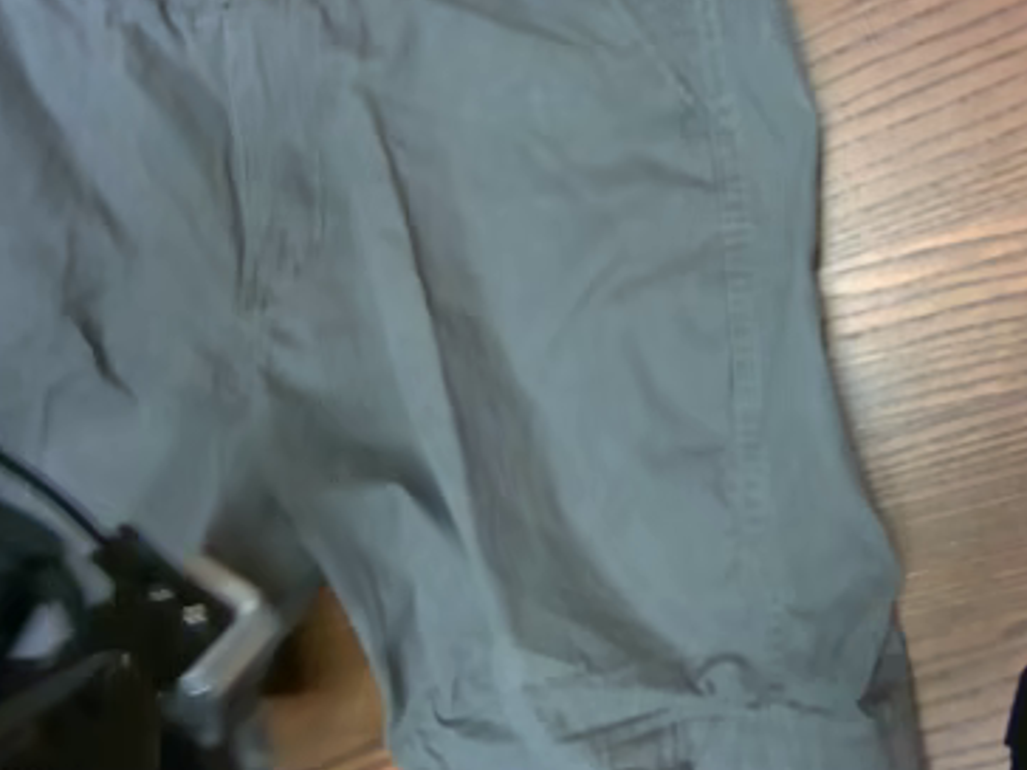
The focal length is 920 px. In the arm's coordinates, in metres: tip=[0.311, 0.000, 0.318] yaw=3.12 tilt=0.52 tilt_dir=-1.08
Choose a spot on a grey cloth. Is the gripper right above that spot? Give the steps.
Grey cloth: pixel (368, 162)
Where the gripper would land: (782, 459)
Error right in the picture ≈ -0.211 m
Error up in the picture ≈ 0.147 m
Picture right, in the arm's axes = (cos(yaw), sin(yaw)) = (cos(3.12), sin(3.12)) = (-1.000, 0.022)
Picture up, in the arm's axes = (-sin(yaw), cos(yaw)) = (-0.022, -1.000)
Move = error right · picture right + error up · picture up = -0.211 · (-1.000, 0.022) + 0.147 · (-0.022, -1.000) = (0.208, -0.152) m
Target = tip + move = (0.311, 0.000) + (0.208, -0.152) = (0.519, -0.152) m
Length of the move = √(0.208² + (-0.152)²) = 0.258 m
Lined up (within 0.02 m)? 0.258 ≥ 0.02, so no
